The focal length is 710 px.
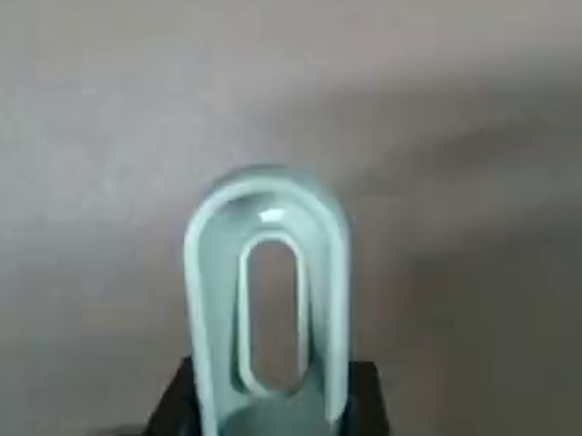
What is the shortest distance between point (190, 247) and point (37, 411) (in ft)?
0.55

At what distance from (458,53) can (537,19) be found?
0.03m

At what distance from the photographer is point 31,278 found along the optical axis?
0.859 feet

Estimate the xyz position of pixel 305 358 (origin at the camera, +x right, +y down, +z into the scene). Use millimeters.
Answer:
(3, 28, 147)

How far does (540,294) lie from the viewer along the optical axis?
0.812ft

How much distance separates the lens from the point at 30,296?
26.3cm

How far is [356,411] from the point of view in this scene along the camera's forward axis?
128mm

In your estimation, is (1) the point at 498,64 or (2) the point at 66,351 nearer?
(1) the point at 498,64

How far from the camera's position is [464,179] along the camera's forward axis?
0.25 metres

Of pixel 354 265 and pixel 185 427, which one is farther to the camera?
pixel 354 265

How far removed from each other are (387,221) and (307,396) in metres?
0.12

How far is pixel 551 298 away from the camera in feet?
0.81

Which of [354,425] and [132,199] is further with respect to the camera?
[132,199]

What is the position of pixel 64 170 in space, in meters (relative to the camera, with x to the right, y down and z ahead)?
(-0.081, -0.017, 0.257)

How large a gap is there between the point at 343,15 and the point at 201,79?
0.181ft

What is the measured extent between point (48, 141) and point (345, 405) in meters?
0.17

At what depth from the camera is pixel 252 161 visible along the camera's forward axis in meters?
0.25

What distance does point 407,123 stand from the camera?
246 millimetres

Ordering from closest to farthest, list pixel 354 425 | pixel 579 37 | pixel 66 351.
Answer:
pixel 354 425 → pixel 579 37 → pixel 66 351

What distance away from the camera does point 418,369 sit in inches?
9.98

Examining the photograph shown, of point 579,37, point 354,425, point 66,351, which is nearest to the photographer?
point 354,425

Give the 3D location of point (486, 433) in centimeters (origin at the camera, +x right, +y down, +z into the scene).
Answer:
(6.9, 7.6, 25.4)

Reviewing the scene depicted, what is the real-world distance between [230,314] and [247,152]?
118 mm
